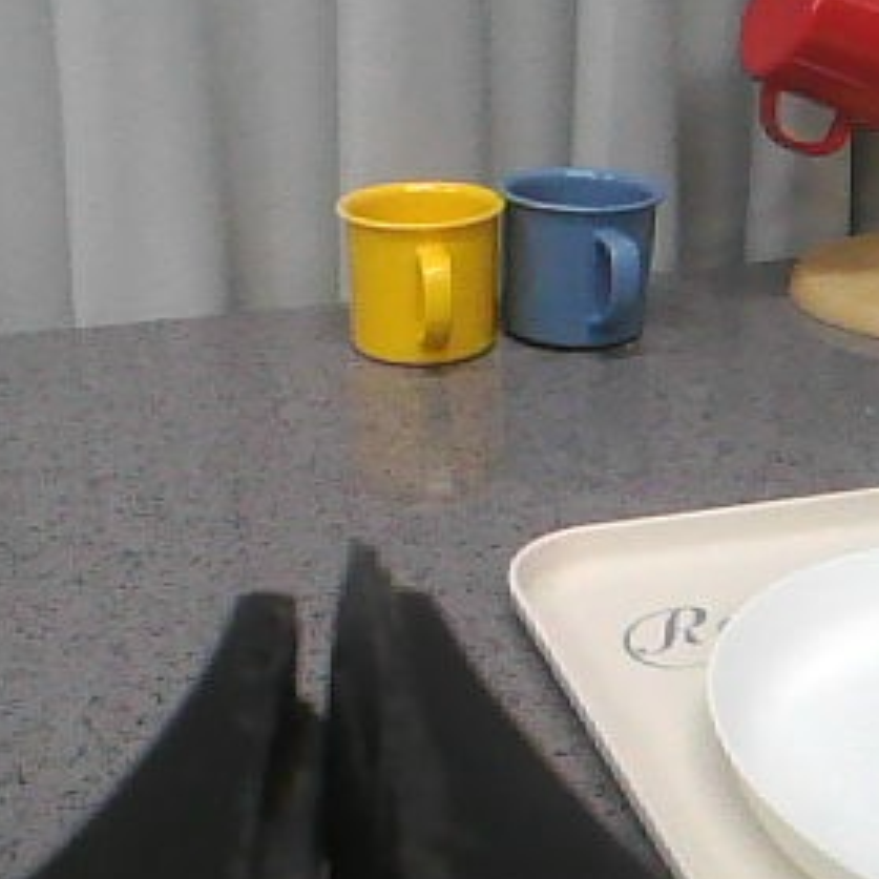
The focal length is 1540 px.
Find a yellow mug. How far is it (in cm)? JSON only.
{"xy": [420, 237], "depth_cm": 66.4}
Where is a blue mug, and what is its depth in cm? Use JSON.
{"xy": [581, 222], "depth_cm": 67.7}
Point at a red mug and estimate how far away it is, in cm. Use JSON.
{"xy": [855, 26], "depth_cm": 65.8}
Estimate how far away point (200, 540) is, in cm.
54.1
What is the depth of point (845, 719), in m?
0.414
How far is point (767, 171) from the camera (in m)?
0.812
